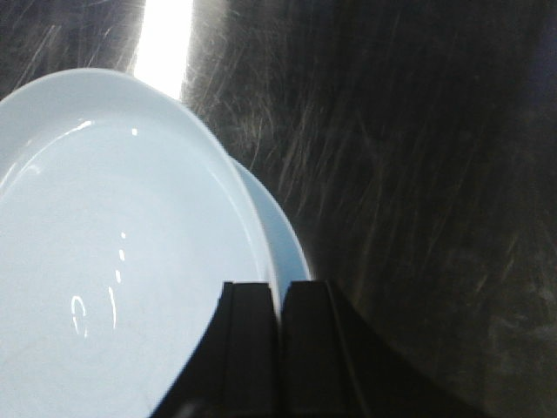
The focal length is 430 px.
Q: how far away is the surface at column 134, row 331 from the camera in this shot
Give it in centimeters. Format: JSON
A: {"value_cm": 15.2}
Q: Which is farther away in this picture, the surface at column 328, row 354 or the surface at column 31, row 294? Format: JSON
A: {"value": "surface at column 31, row 294"}
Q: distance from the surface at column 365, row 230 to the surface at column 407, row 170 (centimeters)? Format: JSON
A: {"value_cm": 3.5}
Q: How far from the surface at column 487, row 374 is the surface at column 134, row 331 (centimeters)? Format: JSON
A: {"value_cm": 14.2}
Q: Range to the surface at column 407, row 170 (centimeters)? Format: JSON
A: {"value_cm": 20.7}
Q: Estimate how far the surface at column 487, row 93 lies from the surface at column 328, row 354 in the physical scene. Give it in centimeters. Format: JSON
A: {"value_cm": 17.8}
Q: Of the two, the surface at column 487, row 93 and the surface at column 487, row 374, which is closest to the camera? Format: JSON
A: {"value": "surface at column 487, row 374"}
